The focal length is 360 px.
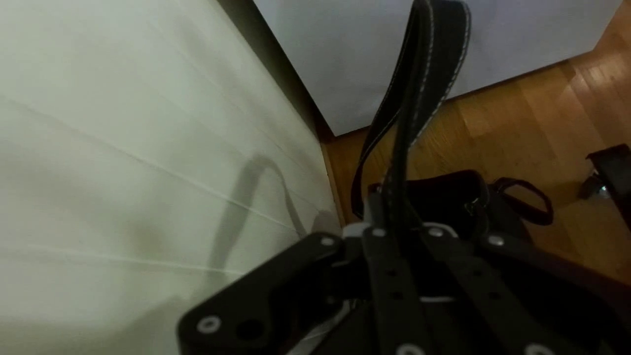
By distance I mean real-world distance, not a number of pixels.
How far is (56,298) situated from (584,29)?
43.92 inches

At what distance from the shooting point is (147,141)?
1.018 ft

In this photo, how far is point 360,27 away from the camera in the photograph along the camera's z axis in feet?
2.310

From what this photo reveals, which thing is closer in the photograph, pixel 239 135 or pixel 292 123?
pixel 239 135

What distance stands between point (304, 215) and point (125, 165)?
1.517ft

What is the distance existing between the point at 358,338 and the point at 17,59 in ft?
0.833

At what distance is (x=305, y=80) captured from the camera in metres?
0.814

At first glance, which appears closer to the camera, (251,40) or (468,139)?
(251,40)

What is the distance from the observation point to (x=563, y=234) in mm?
879

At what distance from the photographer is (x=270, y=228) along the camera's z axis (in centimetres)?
51.7

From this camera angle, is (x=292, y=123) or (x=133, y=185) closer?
(x=133, y=185)

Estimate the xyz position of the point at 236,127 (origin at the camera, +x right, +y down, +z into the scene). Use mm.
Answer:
(-116, -73, 515)

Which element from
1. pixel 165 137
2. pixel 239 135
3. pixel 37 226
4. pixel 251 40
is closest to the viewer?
pixel 37 226

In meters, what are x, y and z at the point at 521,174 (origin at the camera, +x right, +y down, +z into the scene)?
(0.533, -0.011, 0.950)

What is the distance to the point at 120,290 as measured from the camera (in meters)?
0.234

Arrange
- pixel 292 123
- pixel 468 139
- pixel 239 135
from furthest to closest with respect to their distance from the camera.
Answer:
pixel 468 139
pixel 292 123
pixel 239 135

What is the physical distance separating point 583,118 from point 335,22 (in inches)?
28.70

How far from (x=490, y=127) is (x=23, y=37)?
3.387ft

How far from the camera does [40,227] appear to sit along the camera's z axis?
0.197 metres

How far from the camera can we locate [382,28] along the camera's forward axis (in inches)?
28.30

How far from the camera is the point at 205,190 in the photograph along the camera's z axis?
0.377 m

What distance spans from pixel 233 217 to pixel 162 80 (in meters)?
0.165

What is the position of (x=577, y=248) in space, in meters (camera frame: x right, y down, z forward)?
(0.617, 0.165, 0.862)
